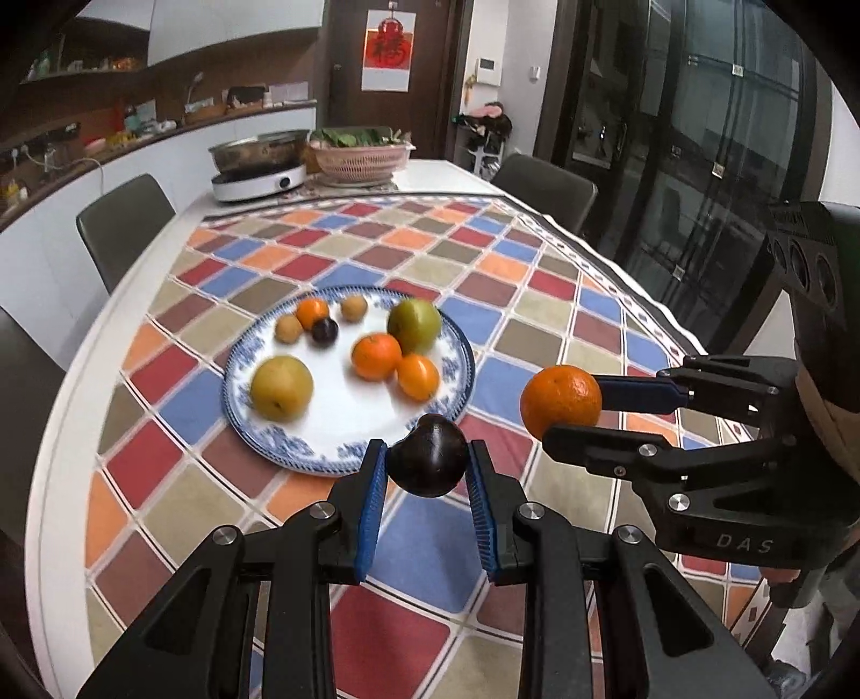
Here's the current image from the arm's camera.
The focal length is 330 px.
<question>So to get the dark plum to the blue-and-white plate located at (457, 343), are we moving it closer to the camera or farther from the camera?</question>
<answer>farther</answer>
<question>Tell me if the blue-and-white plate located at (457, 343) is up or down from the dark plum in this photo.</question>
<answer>up</answer>
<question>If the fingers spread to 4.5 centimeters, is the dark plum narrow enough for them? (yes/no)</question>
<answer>yes</answer>
